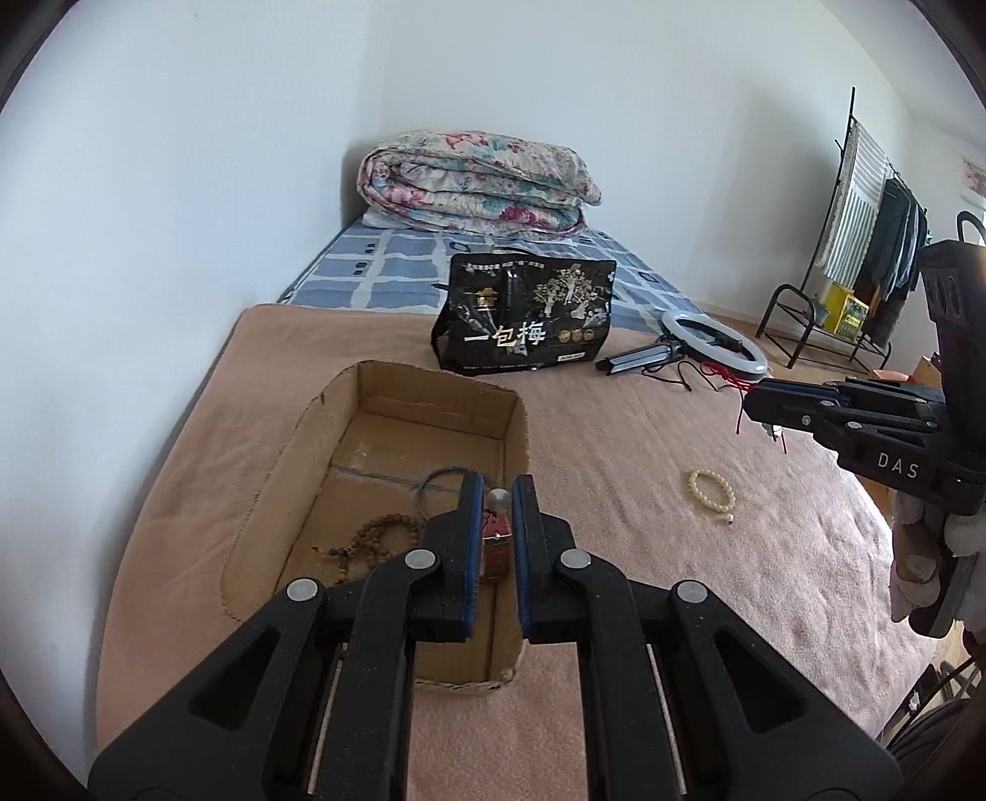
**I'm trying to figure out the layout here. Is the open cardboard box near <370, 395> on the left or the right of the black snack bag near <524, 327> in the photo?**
Left

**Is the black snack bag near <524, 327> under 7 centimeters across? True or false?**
False

